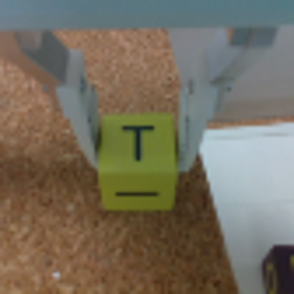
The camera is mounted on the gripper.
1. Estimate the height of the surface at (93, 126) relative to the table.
33 millimeters
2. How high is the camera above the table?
163 millimeters
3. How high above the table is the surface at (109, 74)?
0 millimeters
